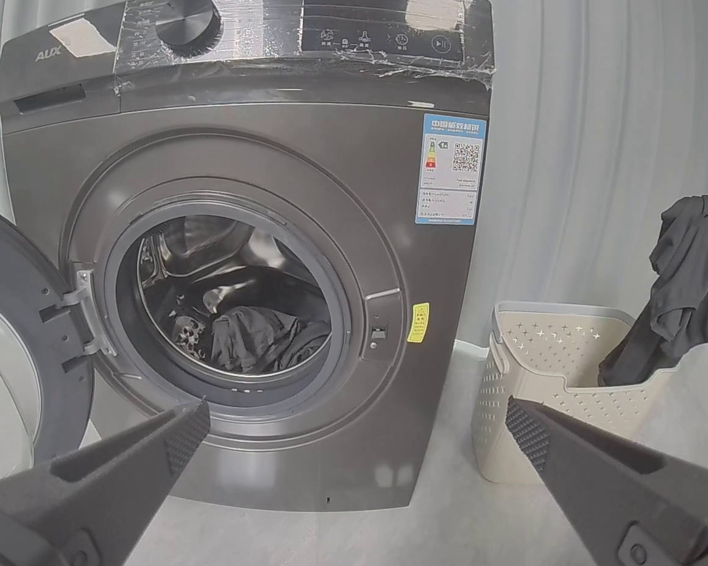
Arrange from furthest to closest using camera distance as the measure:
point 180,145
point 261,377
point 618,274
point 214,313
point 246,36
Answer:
point 618,274, point 214,313, point 261,377, point 180,145, point 246,36

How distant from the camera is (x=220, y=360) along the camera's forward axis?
54.7 centimetres

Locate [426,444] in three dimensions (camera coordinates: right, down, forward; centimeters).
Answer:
(11.8, 26.6, 48.8)

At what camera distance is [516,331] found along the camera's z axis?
2.333 ft

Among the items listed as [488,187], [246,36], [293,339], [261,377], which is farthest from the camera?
[488,187]

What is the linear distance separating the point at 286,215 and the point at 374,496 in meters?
0.551

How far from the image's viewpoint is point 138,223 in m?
0.309

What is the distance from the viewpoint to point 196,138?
0.276m

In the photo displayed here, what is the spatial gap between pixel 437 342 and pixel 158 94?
42.0cm

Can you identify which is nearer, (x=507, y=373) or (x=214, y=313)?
(x=507, y=373)

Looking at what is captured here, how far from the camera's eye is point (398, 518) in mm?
579

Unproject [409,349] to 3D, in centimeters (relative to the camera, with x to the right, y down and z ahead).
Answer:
(6.9, 8.4, 39.5)

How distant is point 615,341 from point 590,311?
0.374 feet

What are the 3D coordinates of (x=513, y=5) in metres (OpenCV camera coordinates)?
(0.460, -0.766, 0.625)

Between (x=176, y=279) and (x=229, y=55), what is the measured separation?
55.9 centimetres

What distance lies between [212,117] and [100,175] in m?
0.158

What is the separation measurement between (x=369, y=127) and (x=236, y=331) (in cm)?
41.4

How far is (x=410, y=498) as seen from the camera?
576mm

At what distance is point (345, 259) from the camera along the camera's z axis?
0.347m

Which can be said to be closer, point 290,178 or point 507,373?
point 290,178

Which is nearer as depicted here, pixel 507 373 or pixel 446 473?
pixel 507 373

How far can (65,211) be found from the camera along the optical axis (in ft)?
0.972

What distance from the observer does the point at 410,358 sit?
0.402 metres
